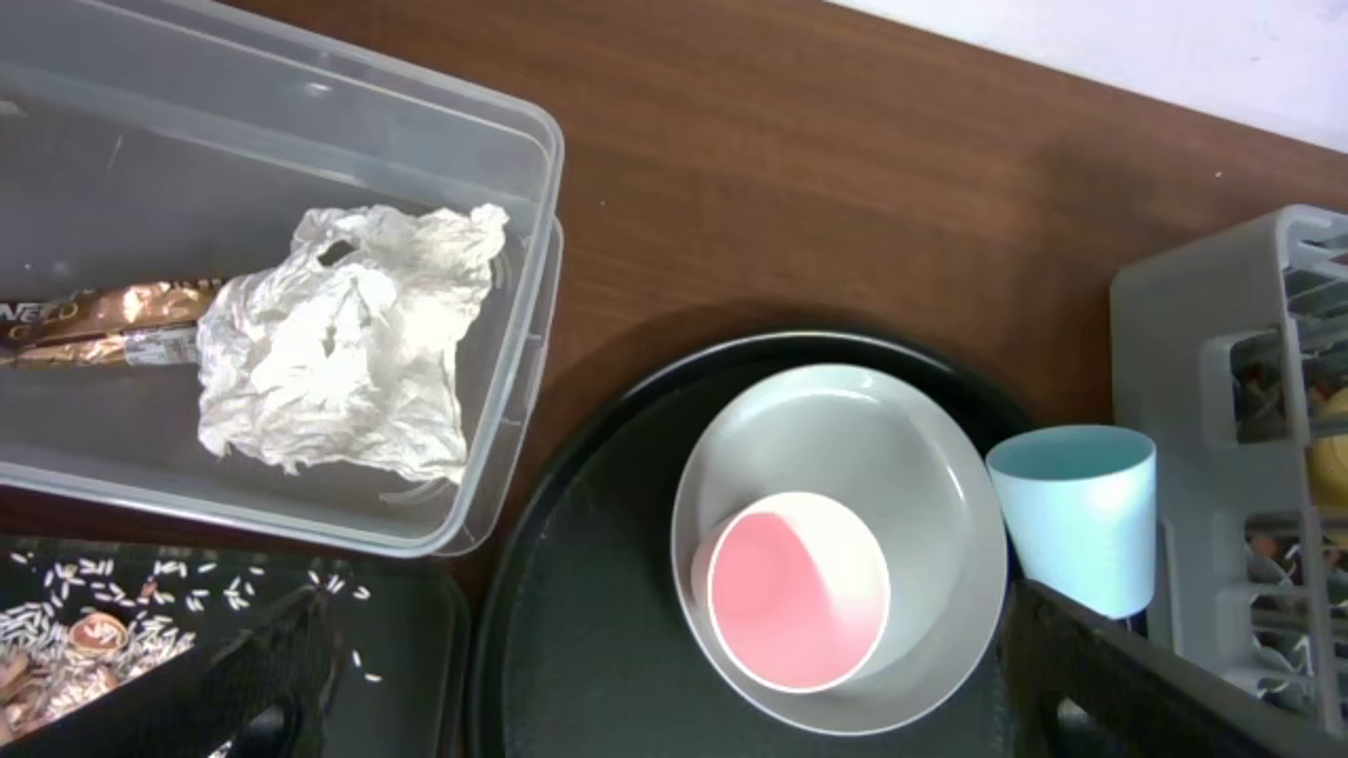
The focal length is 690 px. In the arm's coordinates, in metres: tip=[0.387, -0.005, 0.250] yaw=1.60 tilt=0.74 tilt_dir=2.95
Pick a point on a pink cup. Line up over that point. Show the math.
Pink cup: pixel (816, 634)
Going straight down, the gripper lands at: (568, 577)
Offset right in the picture: about 0.101 m
Offset up in the picture: about -0.021 m
Picture right, in the arm's axes = (cos(yaw), sin(yaw)) = (cos(1.60), sin(1.60)) = (-0.029, 1.000)
Picture up, in the arm's axes = (-sin(yaw), cos(yaw)) = (-1.000, -0.029)
Move = offset right * picture right + offset up * picture up = 0.101 * (-0.029, 1.000) + (-0.021) * (-1.000, -0.029) = (0.018, 0.102) m
Target = tip + move = (0.387, -0.005) + (0.018, 0.102) = (0.405, 0.097) m
Distance to move = sqrt(0.018^2 + 0.102^2) = 0.104 m
Lined up before moving (within 0.02 m)? 0.104 >= 0.02, so no
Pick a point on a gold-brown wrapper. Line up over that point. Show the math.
Gold-brown wrapper: pixel (129, 325)
Going straight down, the gripper lands at: (568, 577)
Offset right in the picture: about -0.198 m
Offset up in the picture: about 0.105 m
Picture right, in the arm's axes = (cos(yaw), sin(yaw)) = (cos(1.60), sin(1.60)) = (-0.029, 1.000)
Picture up, in the arm's axes = (-sin(yaw), cos(yaw)) = (-1.000, -0.029)
Move = offset right * picture right + offset up * picture up = -0.198 * (-0.029, 1.000) + 0.105 * (-1.000, -0.029) = (-0.099, -0.201) m
Target = tip + move = (0.387, -0.005) + (-0.099, -0.201) = (0.288, -0.206) m
Distance to move = sqrt((-0.099)^2 + (-0.201)^2) = 0.224 m
Lined up before moving (within 0.02 m)? 0.224 >= 0.02, so no
